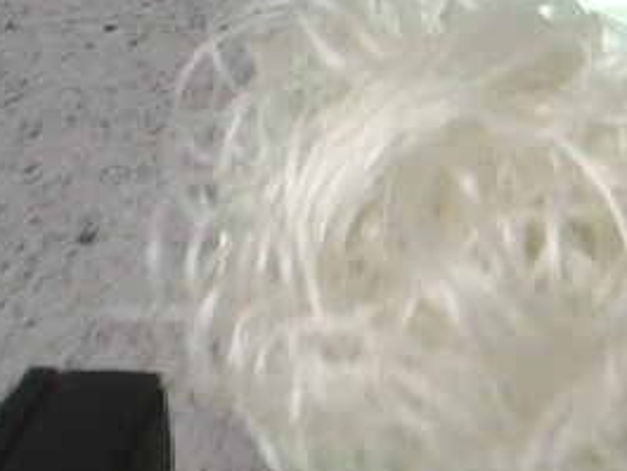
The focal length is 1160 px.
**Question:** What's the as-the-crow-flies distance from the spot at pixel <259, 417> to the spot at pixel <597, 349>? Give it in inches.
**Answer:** 2.7 in

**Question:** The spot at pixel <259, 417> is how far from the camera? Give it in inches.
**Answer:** 9.2 in

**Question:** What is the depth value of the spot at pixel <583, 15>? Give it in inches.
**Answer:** 9.1 in

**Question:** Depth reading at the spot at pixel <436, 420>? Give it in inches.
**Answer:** 8.0 in

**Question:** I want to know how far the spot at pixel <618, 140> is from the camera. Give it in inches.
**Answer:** 8.7 in

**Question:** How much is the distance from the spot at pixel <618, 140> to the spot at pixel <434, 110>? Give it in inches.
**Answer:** 1.5 in

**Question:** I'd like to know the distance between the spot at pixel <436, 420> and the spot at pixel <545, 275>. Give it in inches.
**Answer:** 1.3 in

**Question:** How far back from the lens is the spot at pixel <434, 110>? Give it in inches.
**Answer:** 8.4 in

